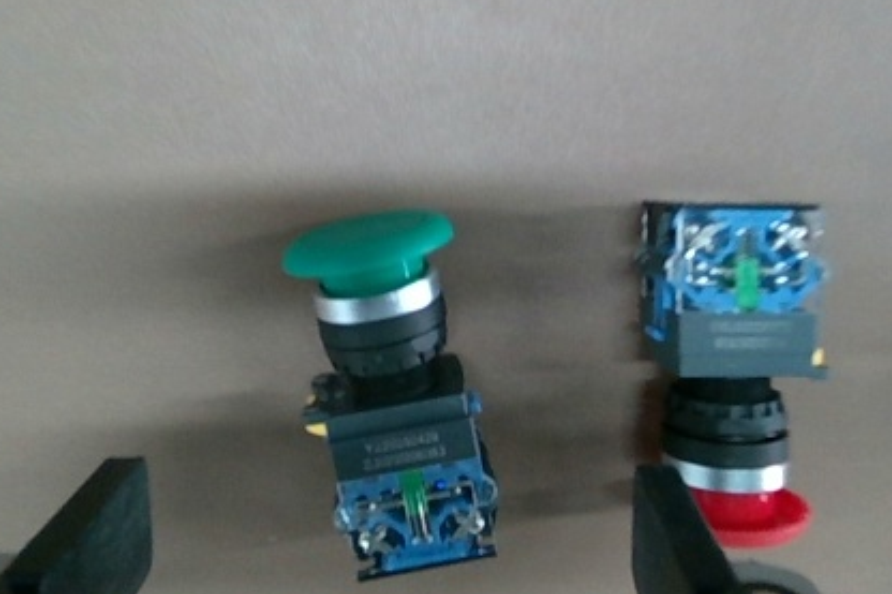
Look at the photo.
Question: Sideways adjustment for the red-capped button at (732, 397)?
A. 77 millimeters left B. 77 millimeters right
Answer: B.

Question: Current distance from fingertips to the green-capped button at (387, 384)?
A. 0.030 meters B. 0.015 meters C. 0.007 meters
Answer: A.

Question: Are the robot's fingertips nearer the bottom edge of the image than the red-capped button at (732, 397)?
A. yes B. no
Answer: A.

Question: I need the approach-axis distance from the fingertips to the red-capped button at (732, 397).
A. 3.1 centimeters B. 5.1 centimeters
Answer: A.

